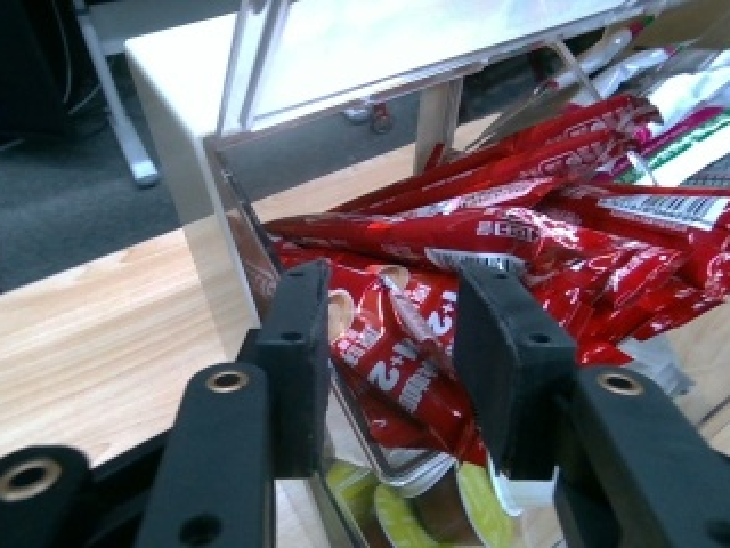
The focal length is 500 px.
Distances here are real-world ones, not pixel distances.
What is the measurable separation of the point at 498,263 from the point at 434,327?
26mm

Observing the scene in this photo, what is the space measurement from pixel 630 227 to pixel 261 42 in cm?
11.7

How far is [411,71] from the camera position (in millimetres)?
134

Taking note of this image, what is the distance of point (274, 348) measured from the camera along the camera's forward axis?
75mm

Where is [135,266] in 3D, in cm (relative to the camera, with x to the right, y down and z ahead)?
(-19.9, -0.7, 42.1)

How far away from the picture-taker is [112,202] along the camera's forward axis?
4.728 feet

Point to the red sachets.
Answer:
[546, 215]

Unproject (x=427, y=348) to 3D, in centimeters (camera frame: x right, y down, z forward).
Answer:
(1.4, 1.7, 11.5)

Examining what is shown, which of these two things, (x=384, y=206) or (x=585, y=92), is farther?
(x=585, y=92)

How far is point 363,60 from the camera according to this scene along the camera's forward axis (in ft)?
0.439

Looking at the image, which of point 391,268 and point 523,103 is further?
point 523,103

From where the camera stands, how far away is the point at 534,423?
76 mm

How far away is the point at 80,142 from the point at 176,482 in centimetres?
189.5

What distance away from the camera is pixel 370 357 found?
123 mm

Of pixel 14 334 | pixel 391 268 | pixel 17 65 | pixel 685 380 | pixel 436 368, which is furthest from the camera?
pixel 17 65

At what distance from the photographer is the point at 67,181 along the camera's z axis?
58.68 inches

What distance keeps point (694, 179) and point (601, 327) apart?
0.114 meters

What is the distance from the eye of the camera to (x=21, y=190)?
1.454m
